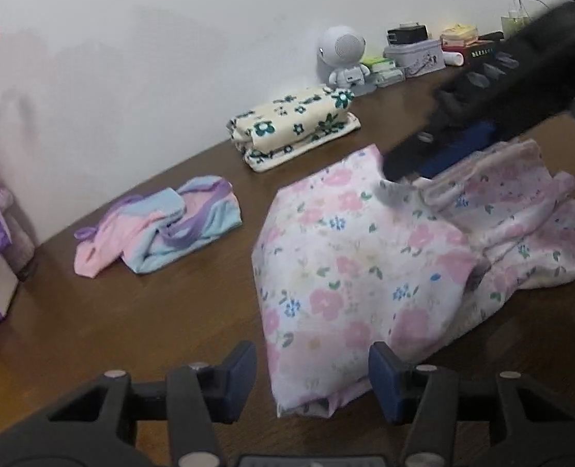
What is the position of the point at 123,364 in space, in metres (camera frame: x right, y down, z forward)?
(-0.127, 0.098, 0.264)

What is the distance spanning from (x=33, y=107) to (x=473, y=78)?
0.659m

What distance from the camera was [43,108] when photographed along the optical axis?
0.535 m

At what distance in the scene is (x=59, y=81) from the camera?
0.529 m

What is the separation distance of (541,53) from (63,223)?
0.721 meters

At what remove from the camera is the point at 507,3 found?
2.491 feet

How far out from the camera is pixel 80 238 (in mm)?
473

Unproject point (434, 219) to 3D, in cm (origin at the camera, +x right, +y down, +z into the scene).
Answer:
(8.7, -0.9, 21.9)

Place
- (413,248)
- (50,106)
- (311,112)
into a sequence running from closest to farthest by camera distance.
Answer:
(413,248), (311,112), (50,106)

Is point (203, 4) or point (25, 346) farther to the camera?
point (203, 4)

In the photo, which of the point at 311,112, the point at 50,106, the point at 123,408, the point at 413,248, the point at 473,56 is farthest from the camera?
the point at 473,56

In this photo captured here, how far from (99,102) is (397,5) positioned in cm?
61.0

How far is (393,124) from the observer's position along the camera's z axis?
488mm

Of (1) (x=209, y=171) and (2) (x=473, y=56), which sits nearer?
(1) (x=209, y=171)

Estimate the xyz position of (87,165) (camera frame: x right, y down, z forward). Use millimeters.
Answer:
(-351, -124, 604)

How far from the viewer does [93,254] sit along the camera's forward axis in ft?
1.375

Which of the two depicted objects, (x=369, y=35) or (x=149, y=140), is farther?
(x=369, y=35)

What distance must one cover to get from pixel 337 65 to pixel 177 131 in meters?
0.307

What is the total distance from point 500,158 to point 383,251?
121 mm

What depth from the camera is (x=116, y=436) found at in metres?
0.063

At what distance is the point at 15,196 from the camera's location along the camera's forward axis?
0.567 m

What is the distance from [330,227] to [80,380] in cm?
23.2

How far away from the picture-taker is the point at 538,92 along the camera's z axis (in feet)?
0.433
